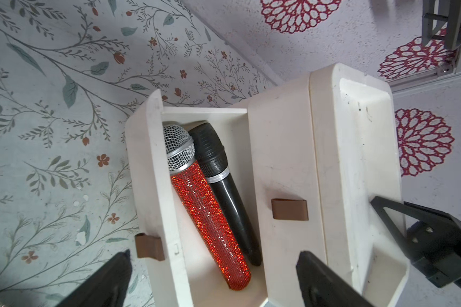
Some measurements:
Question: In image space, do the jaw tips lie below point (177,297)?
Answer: no

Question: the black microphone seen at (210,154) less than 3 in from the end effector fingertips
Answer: no

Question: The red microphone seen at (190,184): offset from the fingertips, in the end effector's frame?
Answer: 1.3 in to the left, 1.2 in down and 4.3 in forward

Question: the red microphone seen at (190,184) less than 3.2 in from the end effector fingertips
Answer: no

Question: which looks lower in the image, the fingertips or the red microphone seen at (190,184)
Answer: the fingertips

